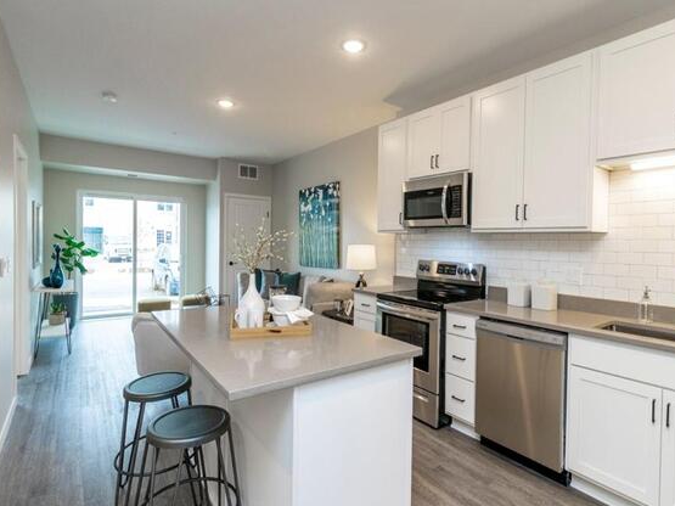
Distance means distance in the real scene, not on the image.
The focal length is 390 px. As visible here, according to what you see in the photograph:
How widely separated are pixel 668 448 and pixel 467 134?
7.46 ft

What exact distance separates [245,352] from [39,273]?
216 inches

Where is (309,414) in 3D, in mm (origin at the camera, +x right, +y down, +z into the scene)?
(-100, 584, 1412)

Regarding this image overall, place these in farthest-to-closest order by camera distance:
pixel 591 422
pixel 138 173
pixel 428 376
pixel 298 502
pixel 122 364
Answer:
pixel 138 173, pixel 122 364, pixel 428 376, pixel 591 422, pixel 298 502

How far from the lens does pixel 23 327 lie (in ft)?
13.0

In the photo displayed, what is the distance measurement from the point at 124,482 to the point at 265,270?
4.33 meters

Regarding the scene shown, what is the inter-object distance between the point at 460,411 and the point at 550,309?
3.16 feet

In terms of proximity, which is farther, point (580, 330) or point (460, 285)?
point (460, 285)

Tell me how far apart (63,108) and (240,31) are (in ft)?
9.66

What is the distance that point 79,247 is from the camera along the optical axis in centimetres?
599

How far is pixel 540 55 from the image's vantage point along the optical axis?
2817mm

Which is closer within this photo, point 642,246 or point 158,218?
point 642,246

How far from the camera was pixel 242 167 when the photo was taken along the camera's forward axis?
22.4 ft

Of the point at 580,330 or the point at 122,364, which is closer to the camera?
the point at 580,330

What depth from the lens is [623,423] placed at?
6.32 feet

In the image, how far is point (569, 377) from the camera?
2136 mm

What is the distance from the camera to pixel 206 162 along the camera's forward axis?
22.3 ft

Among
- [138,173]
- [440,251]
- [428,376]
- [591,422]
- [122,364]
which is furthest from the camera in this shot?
[138,173]

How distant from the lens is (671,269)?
219cm

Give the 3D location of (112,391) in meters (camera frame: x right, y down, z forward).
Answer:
(-2.06, 1.27, 3.63)

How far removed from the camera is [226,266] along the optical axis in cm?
674

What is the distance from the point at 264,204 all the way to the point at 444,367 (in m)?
4.96

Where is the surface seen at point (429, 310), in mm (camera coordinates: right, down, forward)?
(710, 442, 2950)
